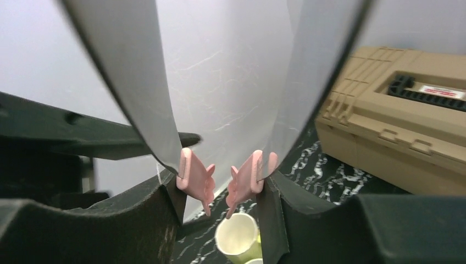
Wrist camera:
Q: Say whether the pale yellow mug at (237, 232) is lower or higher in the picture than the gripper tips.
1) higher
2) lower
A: 2
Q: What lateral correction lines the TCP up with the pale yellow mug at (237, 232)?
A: Right by 1.6 centimetres
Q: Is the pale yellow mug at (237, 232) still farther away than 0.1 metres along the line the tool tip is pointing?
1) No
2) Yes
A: 1
